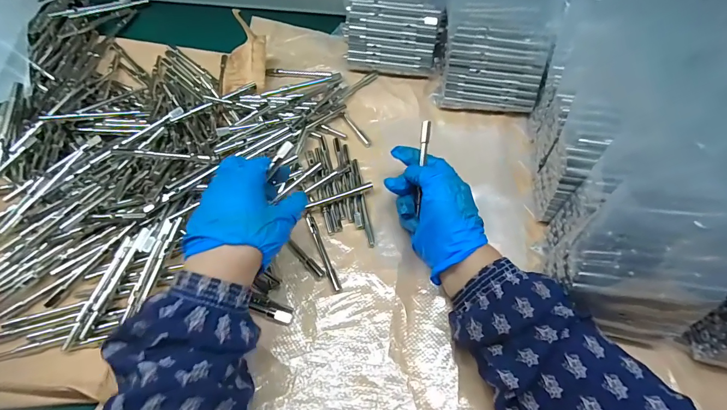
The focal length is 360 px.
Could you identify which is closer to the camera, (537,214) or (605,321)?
(605,321)

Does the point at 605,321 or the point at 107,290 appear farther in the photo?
the point at 107,290

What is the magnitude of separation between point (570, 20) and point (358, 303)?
1.270 ft

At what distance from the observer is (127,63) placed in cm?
51.8

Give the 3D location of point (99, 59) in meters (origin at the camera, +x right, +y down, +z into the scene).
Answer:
(-0.374, -0.206, 0.515)

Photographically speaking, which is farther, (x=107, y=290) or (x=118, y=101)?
(x=118, y=101)

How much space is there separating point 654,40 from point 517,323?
13.21 inches

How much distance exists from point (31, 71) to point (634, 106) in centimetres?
72.5

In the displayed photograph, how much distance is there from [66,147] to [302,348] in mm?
368

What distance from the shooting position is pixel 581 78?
40.6 cm

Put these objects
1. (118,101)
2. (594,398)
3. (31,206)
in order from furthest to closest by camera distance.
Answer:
1. (118,101)
2. (31,206)
3. (594,398)

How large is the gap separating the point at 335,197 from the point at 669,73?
14.74 inches

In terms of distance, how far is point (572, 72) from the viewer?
0.411m

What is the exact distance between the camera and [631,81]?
389 millimetres

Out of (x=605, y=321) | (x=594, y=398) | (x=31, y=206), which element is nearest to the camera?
(x=594, y=398)

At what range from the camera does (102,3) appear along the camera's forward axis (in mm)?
578

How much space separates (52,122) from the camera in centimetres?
42.7

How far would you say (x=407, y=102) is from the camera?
481 mm

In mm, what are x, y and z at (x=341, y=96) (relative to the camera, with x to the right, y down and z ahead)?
(-29, -143, 481)

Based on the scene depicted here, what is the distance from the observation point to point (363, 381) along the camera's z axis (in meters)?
0.321

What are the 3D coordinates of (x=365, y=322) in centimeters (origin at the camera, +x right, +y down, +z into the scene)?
(0.2, 11.2, 34.8)

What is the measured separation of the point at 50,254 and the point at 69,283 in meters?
0.046

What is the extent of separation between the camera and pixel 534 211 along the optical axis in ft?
1.318
